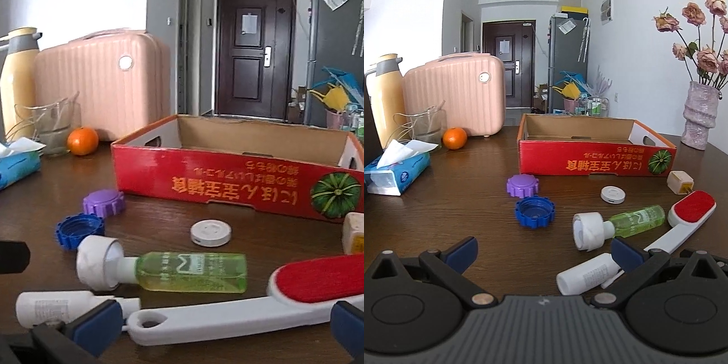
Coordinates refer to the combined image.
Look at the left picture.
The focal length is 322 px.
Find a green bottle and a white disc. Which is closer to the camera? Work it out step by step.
Green bottle: at (183, 271), depth ≈ 24.6 cm
White disc: at (211, 233), depth ≈ 33.1 cm
Comparison: 24.6 < 33.1
Closer to the camera: green bottle
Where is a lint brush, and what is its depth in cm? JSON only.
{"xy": [271, 304], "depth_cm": 22.2}
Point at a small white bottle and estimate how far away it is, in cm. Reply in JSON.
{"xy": [54, 306], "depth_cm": 20.3}
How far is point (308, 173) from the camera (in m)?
0.351
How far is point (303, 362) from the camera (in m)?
0.203
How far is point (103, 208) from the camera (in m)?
0.365
